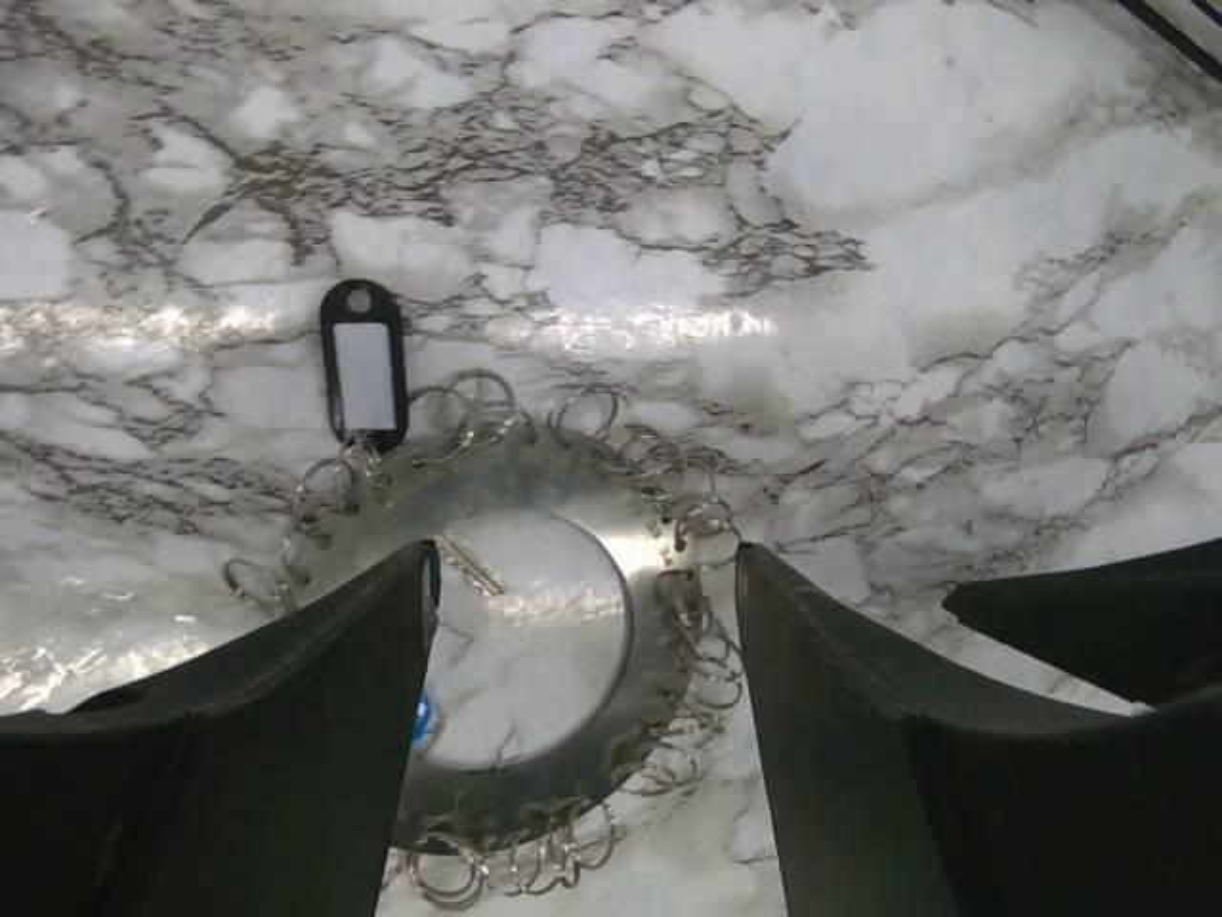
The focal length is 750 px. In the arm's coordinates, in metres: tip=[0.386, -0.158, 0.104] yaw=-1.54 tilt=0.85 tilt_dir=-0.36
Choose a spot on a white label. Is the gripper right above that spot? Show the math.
White label: at (363, 342)
Where the gripper would land: (487, 504)
Error right in the picture ≈ -0.034 m
Error up in the picture ≈ 0.047 m
Picture right, in the arm's axes = (cos(yaw), sin(yaw)) = (cos(-1.54), sin(-1.54)) = (0.031, -1.000)
Picture up, in the arm's axes = (-sin(yaw), cos(yaw)) = (1.000, 0.031)
Move = error right × picture right + error up × picture up = -0.034 × (0.031, -1.000) + 0.047 × (1.000, 0.031) = (0.046, 0.035) m
New position = tip + move = (0.386, -0.158) + (0.046, 0.035) = (0.432, -0.123) m
Length of the move = √(0.046² + 0.035²) = 0.058 m
Lined up (within 0.02 m)? 0.058 ≥ 0.02, so no
